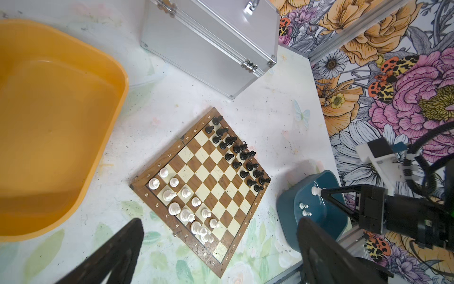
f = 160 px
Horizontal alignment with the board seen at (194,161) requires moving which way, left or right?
left
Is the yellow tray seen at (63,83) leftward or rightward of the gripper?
left
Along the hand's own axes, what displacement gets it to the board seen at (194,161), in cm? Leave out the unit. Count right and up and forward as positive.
(-5.3, -10.6, 21.7)
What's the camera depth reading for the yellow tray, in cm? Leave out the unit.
26.4
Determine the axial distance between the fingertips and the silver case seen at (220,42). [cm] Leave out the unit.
28.8
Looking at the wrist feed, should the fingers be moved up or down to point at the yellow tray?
up
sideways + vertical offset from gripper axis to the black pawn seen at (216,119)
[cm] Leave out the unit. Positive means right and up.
(-0.8, -4.9)
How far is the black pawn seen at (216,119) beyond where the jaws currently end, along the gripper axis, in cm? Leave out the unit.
29.5
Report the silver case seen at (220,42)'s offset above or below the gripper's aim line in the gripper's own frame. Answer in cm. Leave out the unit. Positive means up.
10.1
